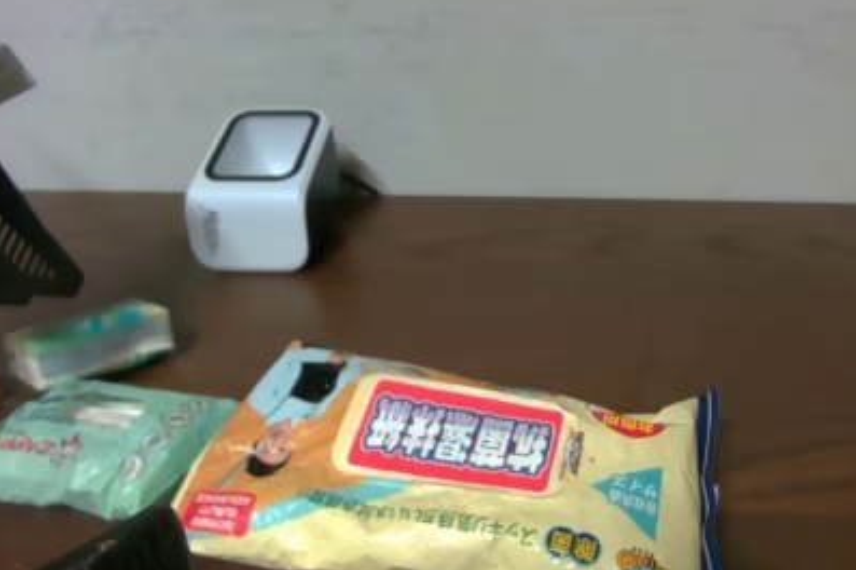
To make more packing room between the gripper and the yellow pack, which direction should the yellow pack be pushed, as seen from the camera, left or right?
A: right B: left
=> B: left
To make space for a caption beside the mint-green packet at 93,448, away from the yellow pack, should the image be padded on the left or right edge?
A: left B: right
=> A: left
